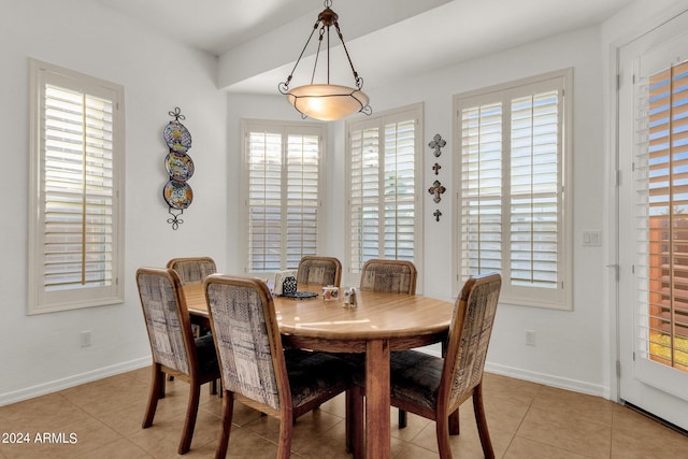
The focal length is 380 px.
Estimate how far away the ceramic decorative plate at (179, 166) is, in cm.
357.0
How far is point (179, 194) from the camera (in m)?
3.568
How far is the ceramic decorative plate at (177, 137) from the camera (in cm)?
355.9
